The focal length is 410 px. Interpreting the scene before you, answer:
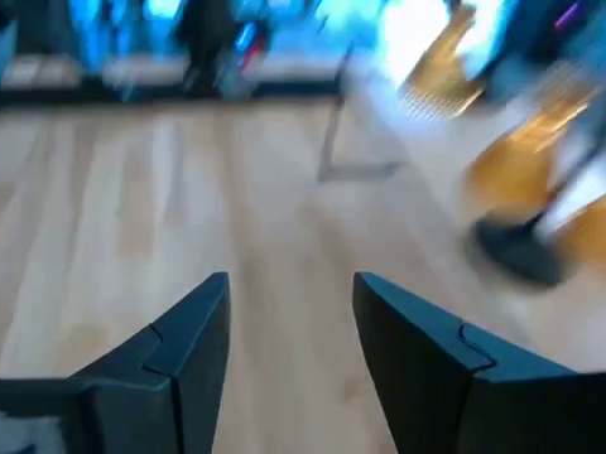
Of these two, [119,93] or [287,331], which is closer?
[287,331]

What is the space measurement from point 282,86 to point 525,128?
472 mm

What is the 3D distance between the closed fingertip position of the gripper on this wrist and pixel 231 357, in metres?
0.292

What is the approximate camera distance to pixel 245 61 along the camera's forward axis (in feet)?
2.316

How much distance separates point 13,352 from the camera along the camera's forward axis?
343 millimetres

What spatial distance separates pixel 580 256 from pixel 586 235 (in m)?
0.016

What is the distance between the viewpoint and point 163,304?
0.403 metres

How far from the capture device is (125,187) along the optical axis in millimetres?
517

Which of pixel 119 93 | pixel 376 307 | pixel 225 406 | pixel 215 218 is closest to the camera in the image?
pixel 376 307

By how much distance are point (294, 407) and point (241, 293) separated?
5.02 inches

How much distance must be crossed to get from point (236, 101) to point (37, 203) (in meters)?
0.366

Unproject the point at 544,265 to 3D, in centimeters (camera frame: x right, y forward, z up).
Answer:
(16.0, 28.9, -2.6)

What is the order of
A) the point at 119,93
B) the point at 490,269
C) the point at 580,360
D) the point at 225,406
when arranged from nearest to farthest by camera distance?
the point at 580,360, the point at 490,269, the point at 225,406, the point at 119,93

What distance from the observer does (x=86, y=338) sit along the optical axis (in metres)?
0.364

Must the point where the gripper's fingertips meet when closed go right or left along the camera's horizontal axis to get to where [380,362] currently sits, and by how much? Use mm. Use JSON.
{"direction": "right", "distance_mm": 17}

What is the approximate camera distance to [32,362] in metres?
0.341

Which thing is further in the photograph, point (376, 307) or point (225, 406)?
point (225, 406)

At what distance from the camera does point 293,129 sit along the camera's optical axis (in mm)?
666

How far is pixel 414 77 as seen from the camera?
395mm

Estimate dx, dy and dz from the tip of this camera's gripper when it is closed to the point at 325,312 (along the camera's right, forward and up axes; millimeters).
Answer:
(22, 316, -69)

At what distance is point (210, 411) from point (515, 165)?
333mm

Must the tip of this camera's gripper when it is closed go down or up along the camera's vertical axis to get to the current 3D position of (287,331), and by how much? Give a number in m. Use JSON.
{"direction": "down", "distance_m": 0.084}

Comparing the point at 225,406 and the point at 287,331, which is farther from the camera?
the point at 287,331

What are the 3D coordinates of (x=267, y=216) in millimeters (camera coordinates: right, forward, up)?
(-47, 516, 14)

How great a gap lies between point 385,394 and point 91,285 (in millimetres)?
395

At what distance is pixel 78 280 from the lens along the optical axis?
0.407 m

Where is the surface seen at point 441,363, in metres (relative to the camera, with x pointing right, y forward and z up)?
(0.022, 0.070, -0.022)
